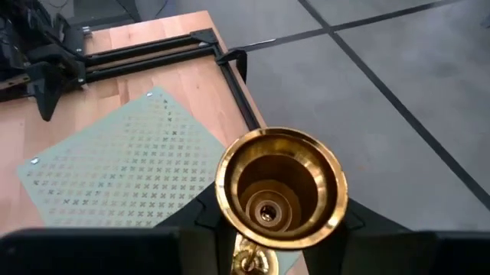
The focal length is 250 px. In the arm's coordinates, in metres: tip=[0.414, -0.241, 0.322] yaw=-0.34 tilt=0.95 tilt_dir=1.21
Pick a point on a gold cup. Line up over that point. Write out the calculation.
Gold cup: pixel (281, 183)
Where the gripper would land: (268, 179)
Gap right in the image: about 0.003 m
Gap up in the image: about -0.008 m
Image right, in the arm's axes = (cos(yaw), sin(yaw)) = (cos(-0.34), sin(-0.34)) = (0.943, -0.333)
Image up, in the arm's axes = (-sin(yaw), cos(yaw)) = (0.333, 0.943)
Move = gap right * image right + gap up * image up = 0.003 * (0.943, -0.333) + (-0.008) * (0.333, 0.943) = (0.000, -0.009) m
Target = tip + move = (0.414, -0.241) + (0.000, -0.009) = (0.414, -0.250) m
Distance to move = sqrt(0.000^2 + (-0.009)^2) = 0.009 m
Lined up already (within 0.02 m)? 0.009 < 0.02, so yes
